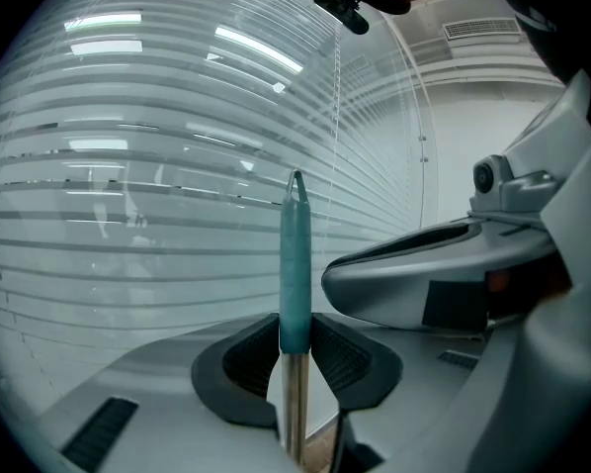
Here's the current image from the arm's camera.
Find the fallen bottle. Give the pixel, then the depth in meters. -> The camera can't see the fallen bottle from here.
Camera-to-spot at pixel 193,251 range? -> 0.112 metres
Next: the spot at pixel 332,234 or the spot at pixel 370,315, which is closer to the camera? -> the spot at pixel 370,315
